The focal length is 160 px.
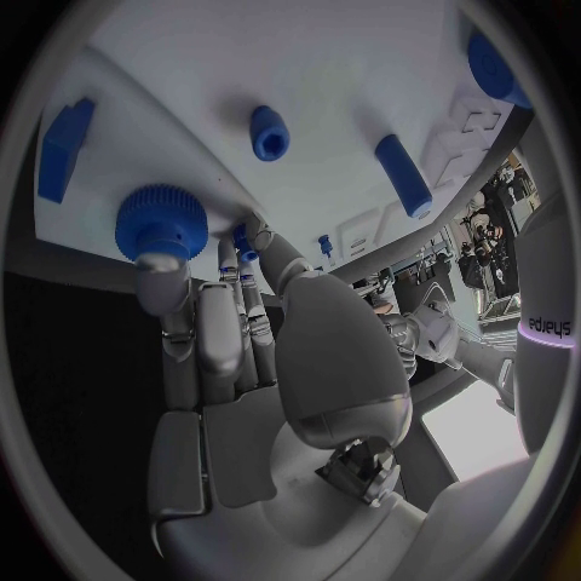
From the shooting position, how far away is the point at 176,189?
70 mm

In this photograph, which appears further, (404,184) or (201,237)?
(201,237)

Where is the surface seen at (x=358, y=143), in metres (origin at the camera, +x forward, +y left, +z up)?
(0.072, -0.041, 0.066)

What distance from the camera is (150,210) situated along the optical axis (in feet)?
0.203

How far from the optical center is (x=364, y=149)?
0.251 feet

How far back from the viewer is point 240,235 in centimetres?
11.8

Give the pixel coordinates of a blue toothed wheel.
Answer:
(160, 220)

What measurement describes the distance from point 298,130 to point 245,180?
33mm

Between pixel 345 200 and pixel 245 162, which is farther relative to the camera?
pixel 345 200

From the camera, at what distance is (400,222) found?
197 millimetres

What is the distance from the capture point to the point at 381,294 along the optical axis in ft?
5.023

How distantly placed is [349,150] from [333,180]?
2.4 cm

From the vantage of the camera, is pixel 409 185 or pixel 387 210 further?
pixel 387 210

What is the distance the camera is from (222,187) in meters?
0.084

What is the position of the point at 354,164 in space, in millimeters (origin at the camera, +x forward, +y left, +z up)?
(87, -44, 65)

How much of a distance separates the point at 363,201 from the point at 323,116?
0.343 feet

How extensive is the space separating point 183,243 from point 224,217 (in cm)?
3.5

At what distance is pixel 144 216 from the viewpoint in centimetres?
6.3
